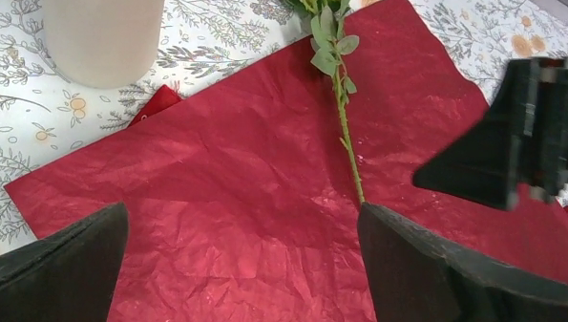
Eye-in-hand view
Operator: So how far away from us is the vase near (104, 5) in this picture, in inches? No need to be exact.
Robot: Relative to the camera, the vase near (104, 5) sits at a depth of 10 in.
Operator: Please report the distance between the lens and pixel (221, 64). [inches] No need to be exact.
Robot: Seen from the camera, pixel (221, 64) lies at a depth of 17 in.
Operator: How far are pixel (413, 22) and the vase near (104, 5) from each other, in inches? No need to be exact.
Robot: From pixel (413, 22) to the vase near (104, 5) it is 17 in.
